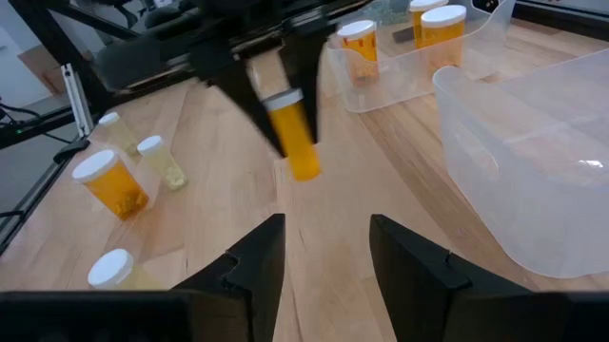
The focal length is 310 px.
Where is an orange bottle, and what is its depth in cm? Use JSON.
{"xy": [296, 138], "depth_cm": 21.2}
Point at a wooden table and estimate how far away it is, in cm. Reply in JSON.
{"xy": [238, 205], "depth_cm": 30.2}
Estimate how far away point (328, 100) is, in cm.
41.1
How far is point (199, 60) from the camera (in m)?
0.170
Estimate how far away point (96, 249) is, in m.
0.316
